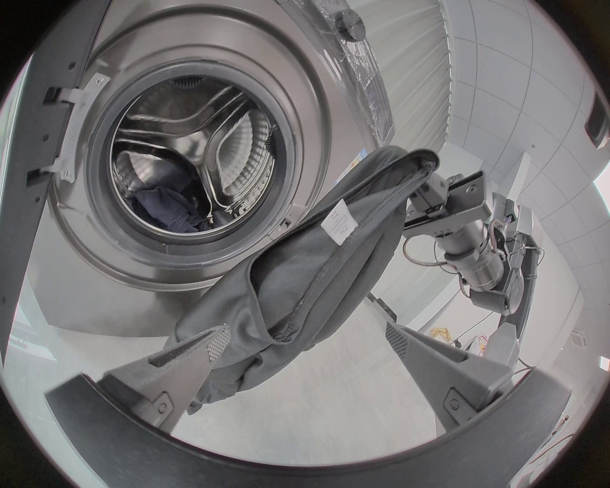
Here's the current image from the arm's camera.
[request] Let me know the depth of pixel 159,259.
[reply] 8.8 inches
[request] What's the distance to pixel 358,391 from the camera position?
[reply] 24.9 inches
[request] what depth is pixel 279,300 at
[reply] 4.7 inches
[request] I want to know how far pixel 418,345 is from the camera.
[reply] 2.4 inches
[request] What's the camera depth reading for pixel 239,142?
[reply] 17.1 inches
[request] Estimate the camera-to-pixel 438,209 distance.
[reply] 4.9 inches
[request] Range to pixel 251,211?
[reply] 14.0 inches
